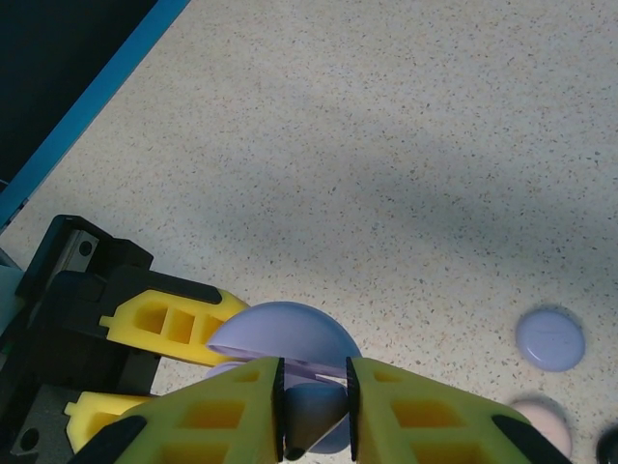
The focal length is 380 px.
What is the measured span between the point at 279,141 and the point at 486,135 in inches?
9.11

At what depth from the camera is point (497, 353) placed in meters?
0.324

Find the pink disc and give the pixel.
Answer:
(541,422)

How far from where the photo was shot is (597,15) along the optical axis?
405 millimetres

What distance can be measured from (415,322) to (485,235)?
0.107m

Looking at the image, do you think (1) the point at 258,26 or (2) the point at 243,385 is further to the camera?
(1) the point at 258,26

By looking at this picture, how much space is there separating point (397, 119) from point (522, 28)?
0.176 meters

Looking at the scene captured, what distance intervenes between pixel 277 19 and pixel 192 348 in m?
0.532

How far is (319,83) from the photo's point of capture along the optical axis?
47.4 cm

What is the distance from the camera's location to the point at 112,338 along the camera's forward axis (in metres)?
0.123

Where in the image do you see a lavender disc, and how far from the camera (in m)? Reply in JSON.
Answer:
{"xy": [549, 338], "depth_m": 0.300}

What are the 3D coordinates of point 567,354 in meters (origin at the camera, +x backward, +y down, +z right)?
(-0.294, 0.093, 0.202)

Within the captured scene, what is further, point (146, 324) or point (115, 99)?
point (115, 99)

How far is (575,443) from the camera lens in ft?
0.951

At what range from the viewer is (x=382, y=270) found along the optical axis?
14.73 inches

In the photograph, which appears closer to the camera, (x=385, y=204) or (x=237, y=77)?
(x=385, y=204)

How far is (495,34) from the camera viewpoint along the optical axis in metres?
0.430

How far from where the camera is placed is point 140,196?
48.9 cm

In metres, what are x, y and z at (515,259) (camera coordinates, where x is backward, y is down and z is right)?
(-0.345, 0.022, 0.188)
